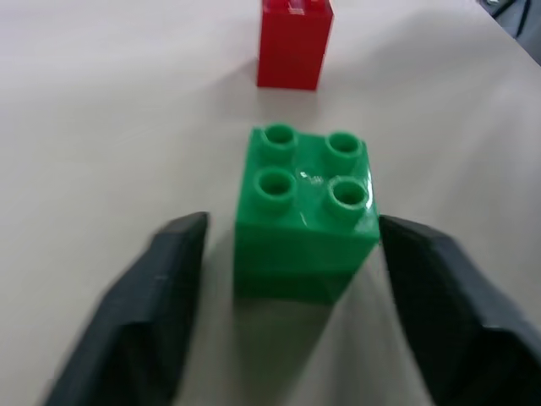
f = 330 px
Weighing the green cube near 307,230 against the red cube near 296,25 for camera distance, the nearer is the green cube.
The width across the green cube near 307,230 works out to 3 cm.
